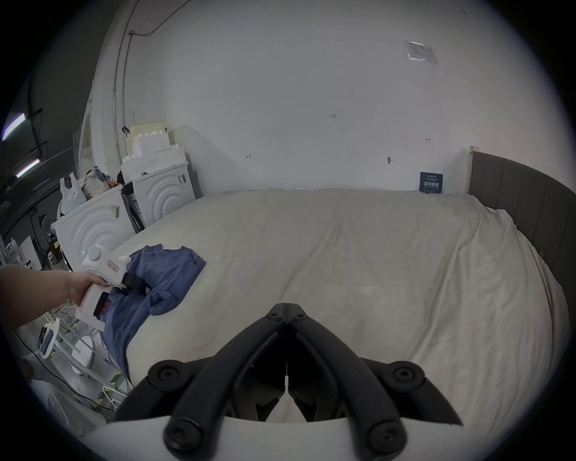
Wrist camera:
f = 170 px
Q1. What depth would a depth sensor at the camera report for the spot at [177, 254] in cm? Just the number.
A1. 50

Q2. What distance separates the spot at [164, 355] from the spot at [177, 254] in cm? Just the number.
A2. 36

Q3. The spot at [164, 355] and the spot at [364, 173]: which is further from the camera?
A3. spot at [364, 173]

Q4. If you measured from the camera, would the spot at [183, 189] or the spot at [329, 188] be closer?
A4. spot at [329, 188]

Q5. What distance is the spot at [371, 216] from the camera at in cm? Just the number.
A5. 57

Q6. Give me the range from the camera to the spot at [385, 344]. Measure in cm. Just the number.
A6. 20

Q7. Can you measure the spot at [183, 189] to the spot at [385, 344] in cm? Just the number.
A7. 159

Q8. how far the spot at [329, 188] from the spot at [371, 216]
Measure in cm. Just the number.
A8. 57

